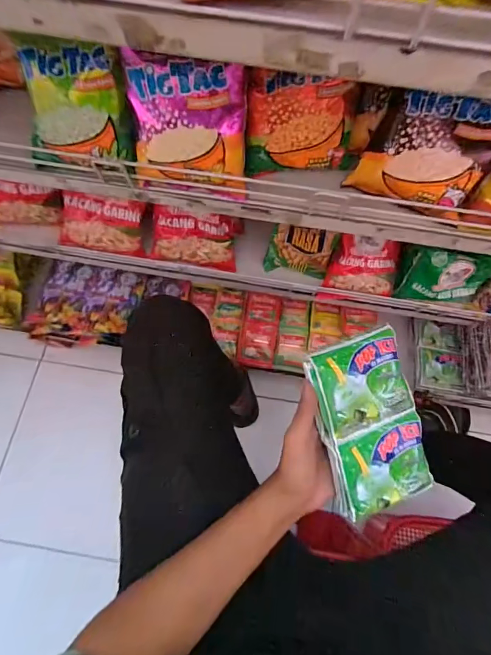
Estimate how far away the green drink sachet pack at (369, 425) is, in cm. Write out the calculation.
Edge pixels: (347, 339), (386, 509)
Physical span ≈ 16.9 cm
Span in pixels = √((386 - 347)² + (509 - 339)²) = 174 px
Focal length ≈ 370 px
Depth = focal length · physical span / span in pixels = 370 · 16.9 / 174 = 35.9 cm
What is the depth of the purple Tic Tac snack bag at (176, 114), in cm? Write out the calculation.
Edge pixels: (183, 57), (183, 188)
Physical span ≈ 13.3 cm
Span in pixels = 188 - 57 = 131 px
Depth = focal length · physical span / span in pixels = 370 · 13.3 / 131 = 37.6 cm
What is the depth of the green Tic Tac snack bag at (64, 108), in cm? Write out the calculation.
Edge pixels: (71, 40), (71, 165)
Physical span ≈ 12.6 cm
Span in pixels = 165 - 40 = 125 px
Depth = focal length · physical span / span in pixels = 370 · 12.6 / 125 = 37.3 cm
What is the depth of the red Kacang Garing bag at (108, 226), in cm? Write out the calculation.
Edge pixels: (61, 218), (142, 229)
Physical span ≈ 13.5 cm
Span in pixels = √((142 - 61)² + (229 - 218)²) = 82 px
Depth = focal length · physical span / span in pixels = 370 · 13.5 / 82 = 60.9 cm
